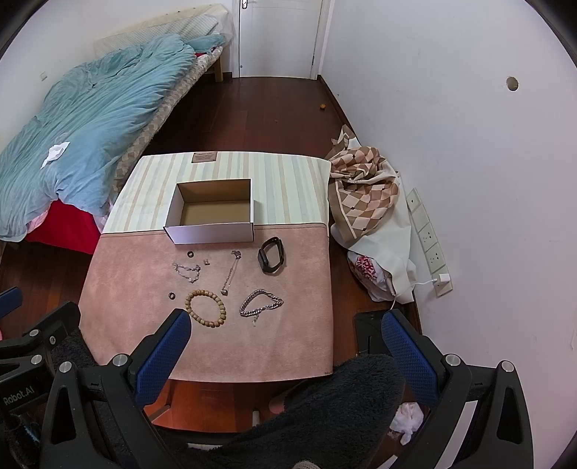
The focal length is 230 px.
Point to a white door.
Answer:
[280, 31]

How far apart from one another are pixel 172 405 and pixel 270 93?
2.33 m

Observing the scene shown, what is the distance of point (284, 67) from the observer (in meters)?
2.00

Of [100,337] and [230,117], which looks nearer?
[100,337]

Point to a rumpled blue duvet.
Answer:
(92,116)

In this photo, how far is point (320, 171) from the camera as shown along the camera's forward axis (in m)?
0.64

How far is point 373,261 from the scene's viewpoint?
2.520ft

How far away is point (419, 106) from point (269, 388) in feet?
4.01

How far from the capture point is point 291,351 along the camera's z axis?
368mm

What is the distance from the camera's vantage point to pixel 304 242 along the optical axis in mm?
491

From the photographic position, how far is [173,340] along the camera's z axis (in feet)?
0.28

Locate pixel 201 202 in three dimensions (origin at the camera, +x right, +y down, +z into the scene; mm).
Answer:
(-210, -78, 518)

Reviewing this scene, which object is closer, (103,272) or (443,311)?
(103,272)

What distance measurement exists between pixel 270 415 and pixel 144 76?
1554 mm

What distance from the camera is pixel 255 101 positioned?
171.2 centimetres

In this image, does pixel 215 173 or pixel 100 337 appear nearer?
pixel 100 337

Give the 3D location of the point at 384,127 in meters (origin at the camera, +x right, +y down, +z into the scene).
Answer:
(0.498, -0.562, 1.019)

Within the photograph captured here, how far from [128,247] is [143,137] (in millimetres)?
512

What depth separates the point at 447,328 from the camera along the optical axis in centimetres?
60.2
